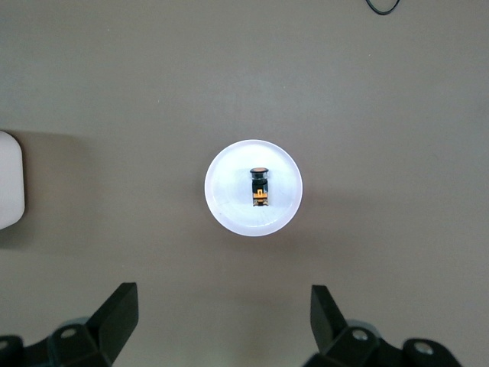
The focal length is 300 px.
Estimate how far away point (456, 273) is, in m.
0.570
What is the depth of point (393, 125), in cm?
54.0
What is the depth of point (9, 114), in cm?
59.7
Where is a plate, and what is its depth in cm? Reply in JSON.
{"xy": [229, 203], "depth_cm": 58.4}
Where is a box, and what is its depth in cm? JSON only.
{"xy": [9, 189], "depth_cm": 56.3}
